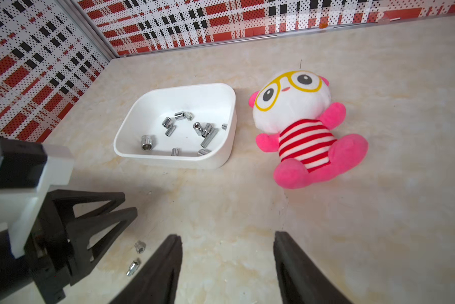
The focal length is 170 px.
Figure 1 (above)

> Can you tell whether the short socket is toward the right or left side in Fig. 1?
left
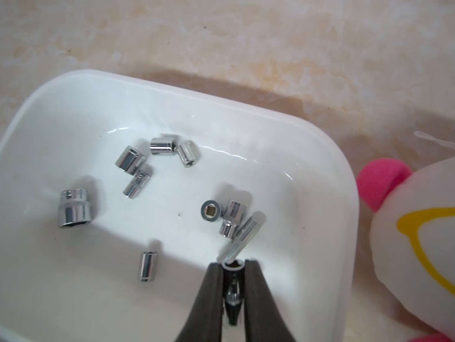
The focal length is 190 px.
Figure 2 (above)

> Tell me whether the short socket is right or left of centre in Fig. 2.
left
